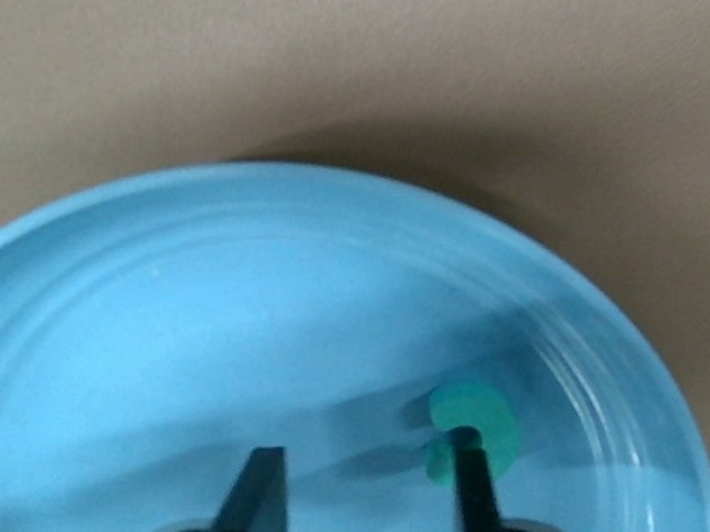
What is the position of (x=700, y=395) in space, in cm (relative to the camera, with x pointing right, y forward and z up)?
(8.7, 17.2, -3.3)

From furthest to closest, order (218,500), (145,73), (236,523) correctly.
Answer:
(218,500)
(145,73)
(236,523)

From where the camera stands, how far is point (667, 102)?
0.485 ft

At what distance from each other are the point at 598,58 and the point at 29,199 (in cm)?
13.0

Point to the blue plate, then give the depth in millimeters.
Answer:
(100, 321), 167 millimeters

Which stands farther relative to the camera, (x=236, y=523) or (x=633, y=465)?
(x=633, y=465)

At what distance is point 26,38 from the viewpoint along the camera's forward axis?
0.151 m

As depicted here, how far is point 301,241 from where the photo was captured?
15.7 cm

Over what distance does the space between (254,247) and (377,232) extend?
0.028 m

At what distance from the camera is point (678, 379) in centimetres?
17.1

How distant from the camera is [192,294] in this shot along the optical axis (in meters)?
0.164

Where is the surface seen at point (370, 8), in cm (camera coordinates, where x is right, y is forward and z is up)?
(0.3, 14.5, 5.4)

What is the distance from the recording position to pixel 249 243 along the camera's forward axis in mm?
158

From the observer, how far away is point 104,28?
149 millimetres

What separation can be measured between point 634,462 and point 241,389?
9.5cm

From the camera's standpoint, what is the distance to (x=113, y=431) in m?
0.178

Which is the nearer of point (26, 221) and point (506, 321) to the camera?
point (26, 221)

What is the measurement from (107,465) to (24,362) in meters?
0.033
